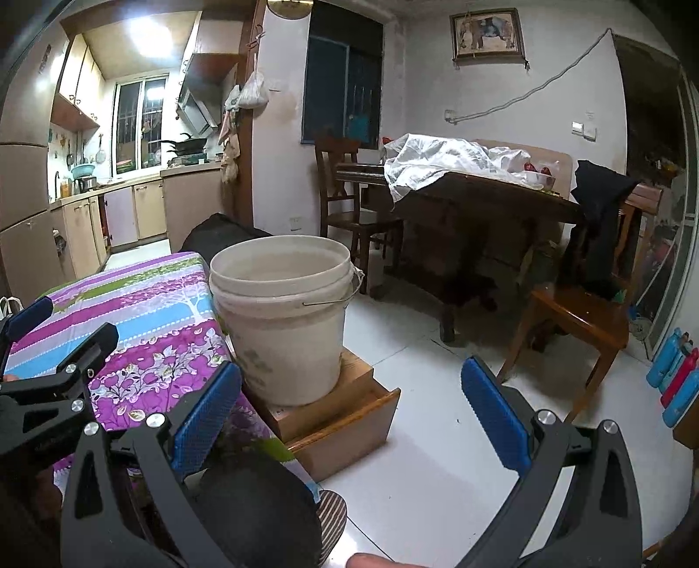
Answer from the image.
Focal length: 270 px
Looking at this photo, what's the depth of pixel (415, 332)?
123.8 centimetres

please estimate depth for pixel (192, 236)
140.8 centimetres

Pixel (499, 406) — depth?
7.4 centimetres

